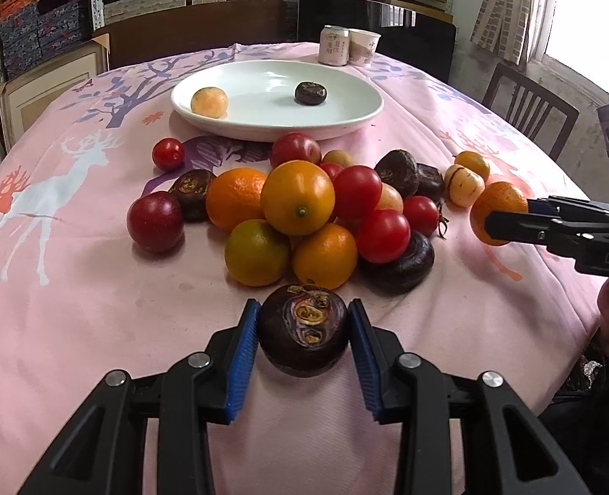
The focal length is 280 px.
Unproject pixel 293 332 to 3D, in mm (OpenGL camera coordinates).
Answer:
(-4, -32, -103)

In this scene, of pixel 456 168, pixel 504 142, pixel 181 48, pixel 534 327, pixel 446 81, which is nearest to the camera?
pixel 534 327

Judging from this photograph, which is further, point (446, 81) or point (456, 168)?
point (446, 81)

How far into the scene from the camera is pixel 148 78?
41.9 cm

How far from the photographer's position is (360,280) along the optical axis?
16.7 centimetres

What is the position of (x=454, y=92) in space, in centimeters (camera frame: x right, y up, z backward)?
(31.4, 31.9, -46.3)

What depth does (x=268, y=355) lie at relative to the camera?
0.345 feet

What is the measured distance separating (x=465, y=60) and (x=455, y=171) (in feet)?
5.568

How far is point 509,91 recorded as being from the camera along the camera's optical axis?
1.054 meters

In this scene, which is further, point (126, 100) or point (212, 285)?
point (126, 100)

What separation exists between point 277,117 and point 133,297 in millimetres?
242

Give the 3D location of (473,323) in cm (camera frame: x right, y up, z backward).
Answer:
(10.2, -4.7, -14.5)

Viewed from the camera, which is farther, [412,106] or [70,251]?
[412,106]

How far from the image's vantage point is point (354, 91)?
1.114 feet

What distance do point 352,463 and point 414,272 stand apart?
0.346 feet

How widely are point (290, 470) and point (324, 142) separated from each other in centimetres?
27.3

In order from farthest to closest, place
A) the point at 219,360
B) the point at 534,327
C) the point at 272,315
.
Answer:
1. the point at 534,327
2. the point at 272,315
3. the point at 219,360

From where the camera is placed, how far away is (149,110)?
1.041ft

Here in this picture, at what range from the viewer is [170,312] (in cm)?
14.2

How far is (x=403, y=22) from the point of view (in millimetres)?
1050

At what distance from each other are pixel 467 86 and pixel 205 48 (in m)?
1.484

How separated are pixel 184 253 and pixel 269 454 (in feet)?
0.422

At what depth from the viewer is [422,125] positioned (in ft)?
1.094
